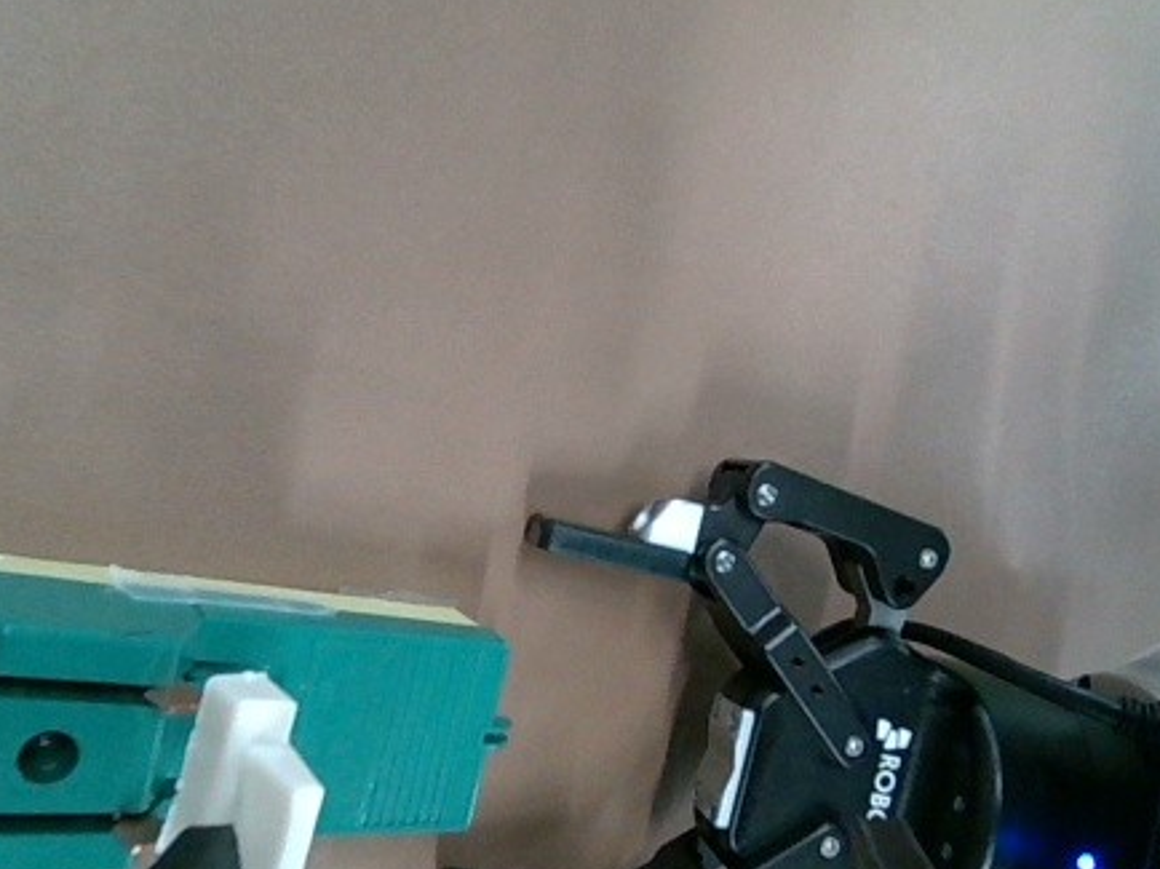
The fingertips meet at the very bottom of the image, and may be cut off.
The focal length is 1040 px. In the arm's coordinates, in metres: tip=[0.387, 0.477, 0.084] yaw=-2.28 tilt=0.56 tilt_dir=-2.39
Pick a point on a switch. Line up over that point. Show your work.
Switch: at (161, 709)
Going straight down, the gripper lands at: (412, 711)
Error right in the image ~ -0.050 m
Error up in the image ~ 0.018 m
Image right, in the arm's axes = (cos(yaw), sin(yaw)) = (cos(-2.28), sin(-2.28)) = (-0.651, -0.759)
Image up, in the arm's axes = (-sin(yaw), cos(yaw)) = (0.759, -0.651)
Move = error right * image right + error up * image up = -0.050 * (-0.651, -0.759) + 0.018 * (0.759, -0.651) = (0.046, 0.026) m
Goal = tip + move = (0.387, 0.477) + (0.046, 0.026) = (0.433, 0.503) m
Distance to move = sqrt(0.046**2 + 0.026**2) = 0.053 m
Already lined up (within 0.02 m)? 0.053 >= 0.02, so no
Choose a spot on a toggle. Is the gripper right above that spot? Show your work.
Toggle: at (252, 816)
Going straight down, the gripper lands at: (412, 711)
Error right in the image ~ -0.042 m
Error up in the image ~ 0.011 m (measured parallel to the ground, though from here the point appears below the landing spot)
Image right, in the arm's axes = (cos(yaw), sin(yaw)) = (cos(-2.28), sin(-2.28)) = (-0.651, -0.759)
Image up, in the arm's axes = (-sin(yaw), cos(yaw)) = (0.759, -0.651)
Move = error right * image right + error up * image up = -0.042 * (-0.651, -0.759) + 0.011 * (0.759, -0.651) = (0.036, 0.025) m
Goal = tip + move = (0.387, 0.477) + (0.036, 0.025) = (0.423, 0.502) m
Distance to move = sqrt(0.036**2 + 0.025**2) = 0.044 m
Lined up (within 0.02 m)? 0.044 >= 0.02, so no
